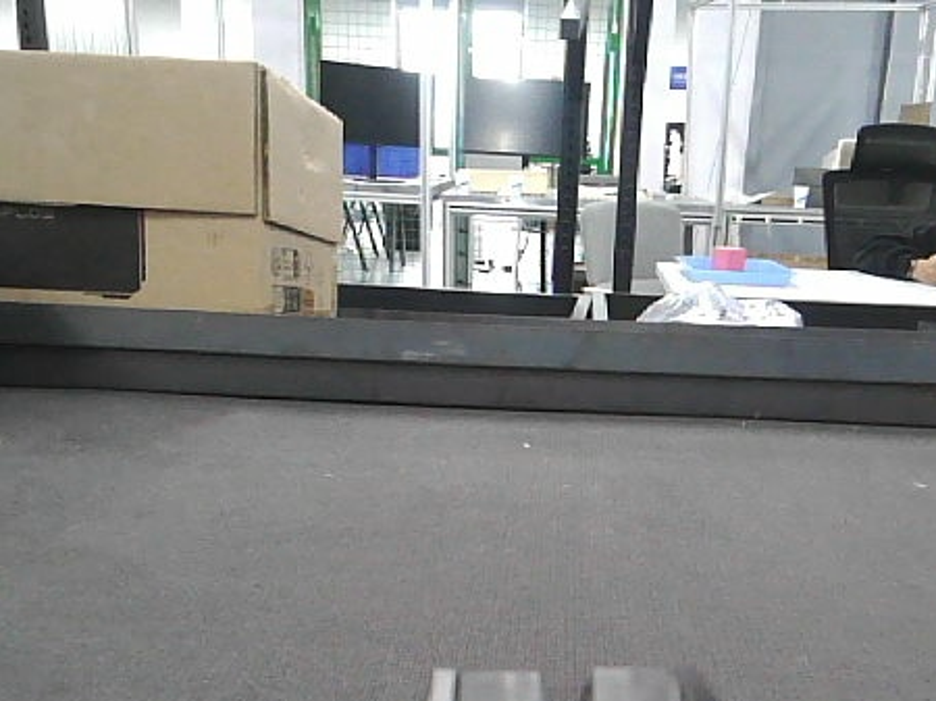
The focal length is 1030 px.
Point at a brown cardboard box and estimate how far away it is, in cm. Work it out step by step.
Location: (219, 157)
Opposite edges: (111, 303), (123, 56)
Apparent span = √((123 − 111)² + (303 − 56)²) = 247 px
Real span ≈ 20.9 cm
Distance from the camera = focal length × real span ÷ apparent span = 1030 × 20.9 ÷ 247 = 87.2 cm
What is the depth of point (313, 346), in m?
0.903
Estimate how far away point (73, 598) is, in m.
0.524
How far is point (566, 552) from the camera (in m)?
0.605
